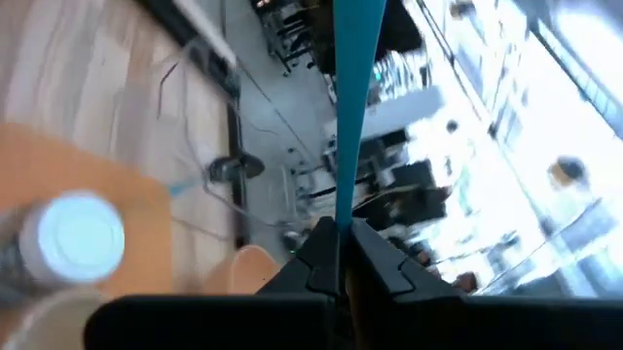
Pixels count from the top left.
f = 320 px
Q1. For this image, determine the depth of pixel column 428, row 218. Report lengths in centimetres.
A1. Approximately 320.7 cm.

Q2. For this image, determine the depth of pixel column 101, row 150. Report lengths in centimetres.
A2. Approximately 31.5 cm.

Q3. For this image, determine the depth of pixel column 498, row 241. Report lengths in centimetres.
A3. Approximately 386.8 cm.

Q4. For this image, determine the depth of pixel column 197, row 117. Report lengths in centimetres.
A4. Approximately 51.5 cm.

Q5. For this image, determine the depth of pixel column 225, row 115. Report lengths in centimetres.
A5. Approximately 61.8 cm.

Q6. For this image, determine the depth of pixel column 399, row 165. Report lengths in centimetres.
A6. Approximately 333.7 cm.

